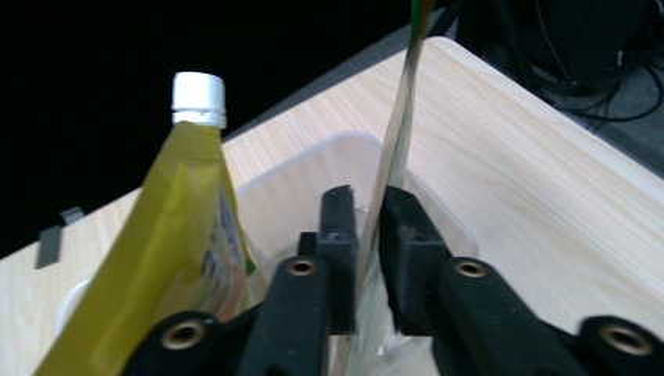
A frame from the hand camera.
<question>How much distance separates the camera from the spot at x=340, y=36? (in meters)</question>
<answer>around 1.040 m</answer>
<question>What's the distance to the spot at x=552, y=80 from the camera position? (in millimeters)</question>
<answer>around 1217 mm</answer>
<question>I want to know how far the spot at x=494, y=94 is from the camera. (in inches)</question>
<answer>around 14.6 in</answer>
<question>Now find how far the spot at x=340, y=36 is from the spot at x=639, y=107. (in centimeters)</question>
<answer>around 105.1 cm</answer>
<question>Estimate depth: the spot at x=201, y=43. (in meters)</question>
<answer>around 0.804 m</answer>
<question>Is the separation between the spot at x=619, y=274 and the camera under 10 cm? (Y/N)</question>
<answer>N</answer>
